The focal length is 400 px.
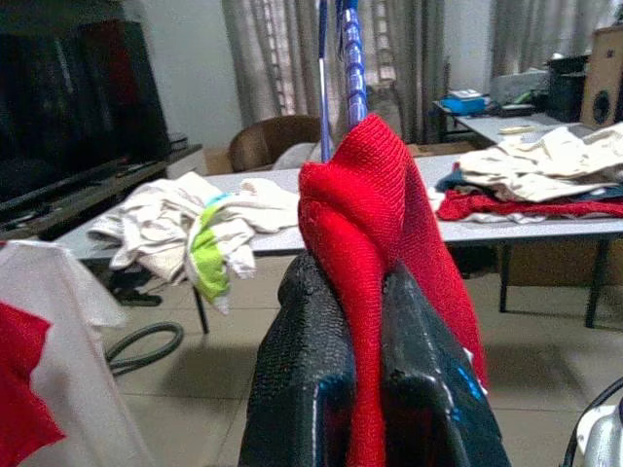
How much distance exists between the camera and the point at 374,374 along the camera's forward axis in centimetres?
6.2

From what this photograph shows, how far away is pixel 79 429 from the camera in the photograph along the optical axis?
37.26 inches

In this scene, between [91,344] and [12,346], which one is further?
[91,344]

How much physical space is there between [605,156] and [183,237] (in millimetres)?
950

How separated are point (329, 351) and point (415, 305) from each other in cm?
1.7

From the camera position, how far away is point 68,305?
860 mm

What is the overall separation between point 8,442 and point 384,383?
3.060 ft

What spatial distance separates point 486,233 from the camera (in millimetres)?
794

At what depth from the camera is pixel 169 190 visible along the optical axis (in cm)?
97.7

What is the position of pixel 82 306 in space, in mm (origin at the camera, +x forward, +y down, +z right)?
(871, 159, -528)

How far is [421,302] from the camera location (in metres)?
0.068

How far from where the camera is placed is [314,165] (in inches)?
2.98

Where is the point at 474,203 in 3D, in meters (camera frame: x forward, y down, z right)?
(0.858, -0.071, 0.343)

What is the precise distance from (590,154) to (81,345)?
125.0cm

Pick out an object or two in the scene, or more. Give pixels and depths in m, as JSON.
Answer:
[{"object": "table", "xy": [526, 229], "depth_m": 0.787}]

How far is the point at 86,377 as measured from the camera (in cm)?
92.5

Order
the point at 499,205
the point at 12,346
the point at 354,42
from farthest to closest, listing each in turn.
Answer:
the point at 499,205
the point at 12,346
the point at 354,42
